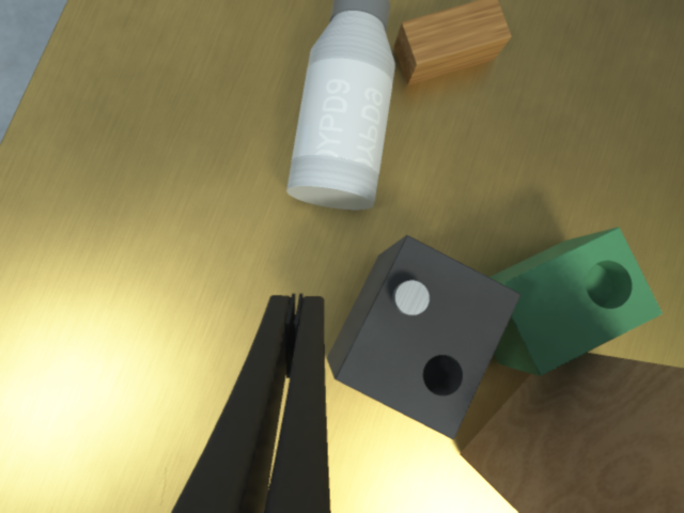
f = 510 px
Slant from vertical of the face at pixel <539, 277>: 90°
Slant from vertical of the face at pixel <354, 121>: 77°
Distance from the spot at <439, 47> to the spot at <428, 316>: 0.150 metres
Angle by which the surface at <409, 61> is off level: 89°
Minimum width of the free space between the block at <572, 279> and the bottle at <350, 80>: 0.066 metres
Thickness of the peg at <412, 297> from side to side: 0.013 metres
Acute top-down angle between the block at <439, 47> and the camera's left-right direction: 19°
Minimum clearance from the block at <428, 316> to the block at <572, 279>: 0.003 metres
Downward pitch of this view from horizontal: 83°
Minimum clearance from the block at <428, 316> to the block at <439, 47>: 0.098 metres
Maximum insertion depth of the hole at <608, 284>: 0.015 metres
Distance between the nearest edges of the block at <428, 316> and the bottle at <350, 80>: 0.023 metres
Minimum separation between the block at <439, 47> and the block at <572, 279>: 0.111 metres
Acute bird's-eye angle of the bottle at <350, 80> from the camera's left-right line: 81°
